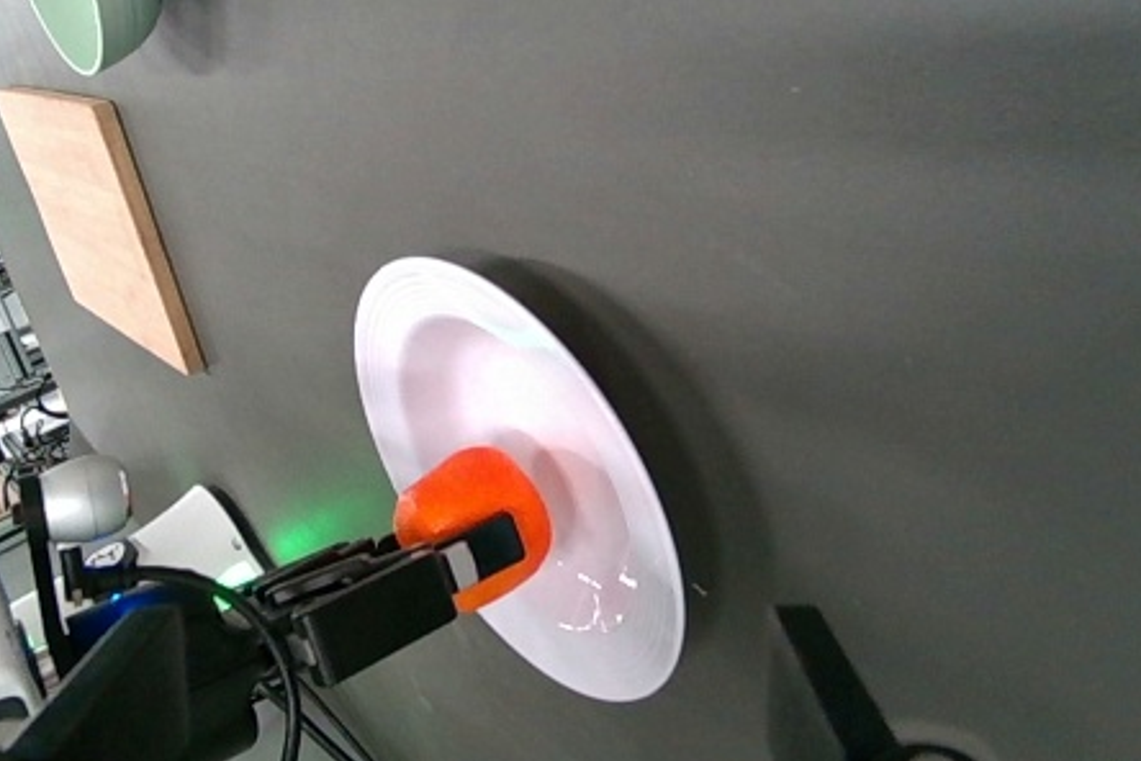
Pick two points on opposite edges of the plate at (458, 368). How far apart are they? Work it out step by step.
True size ≈ 21.3 cm
Opposite edges: (381, 269), (663, 683)
Size in the image = √((663 − 381)² + (683 − 269)²) = 501 px
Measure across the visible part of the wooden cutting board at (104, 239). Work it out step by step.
True size ≈ 24.3 cm
Opposite edges: (51, 92), (145, 348)
Size in the image = √((145 − 51)² + (348 − 92)²) = 273 px
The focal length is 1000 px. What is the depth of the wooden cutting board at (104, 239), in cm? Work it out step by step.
Distance = focal length × true size ÷ size in the image = 1000 × 24.3 ÷ 273 = 89.0 cm
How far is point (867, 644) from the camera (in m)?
0.35
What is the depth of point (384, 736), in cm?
89.1
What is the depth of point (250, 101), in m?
0.57
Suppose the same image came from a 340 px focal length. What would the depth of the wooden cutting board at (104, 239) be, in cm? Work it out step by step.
Distance = focal length × true size ÷ size in the image = 340 × 24.3 ÷ 273 = 30.3 cm
